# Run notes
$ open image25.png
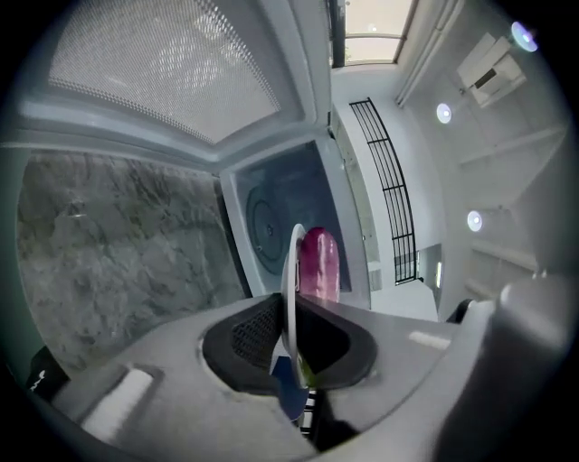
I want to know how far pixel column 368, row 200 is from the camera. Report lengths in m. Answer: Roughly 3.65 metres.
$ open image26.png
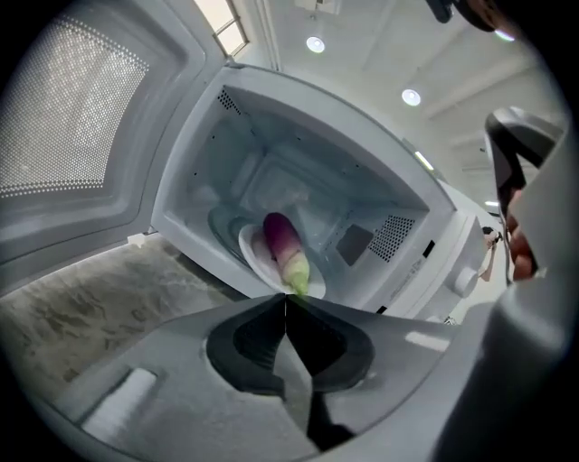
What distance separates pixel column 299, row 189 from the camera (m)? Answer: Looks like 0.40 metres.
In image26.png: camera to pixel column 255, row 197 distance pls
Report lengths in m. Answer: Depth: 0.41 metres.
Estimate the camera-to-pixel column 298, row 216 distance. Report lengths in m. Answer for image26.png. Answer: Estimated at 0.42 metres.
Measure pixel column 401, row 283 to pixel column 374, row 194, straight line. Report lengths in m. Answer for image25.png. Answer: It's about 3.05 metres.
